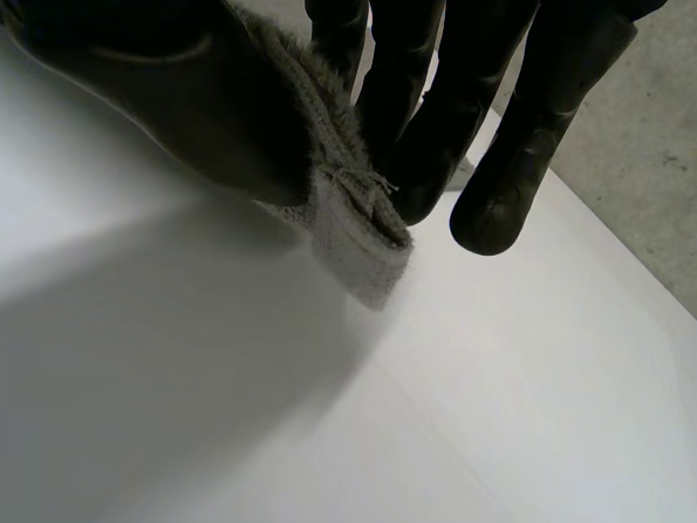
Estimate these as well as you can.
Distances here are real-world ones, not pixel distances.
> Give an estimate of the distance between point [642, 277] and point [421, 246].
17.4 inches
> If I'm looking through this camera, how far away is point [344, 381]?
6.9 inches
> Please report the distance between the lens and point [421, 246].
10.9 inches
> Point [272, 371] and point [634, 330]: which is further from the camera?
Point [634, 330]
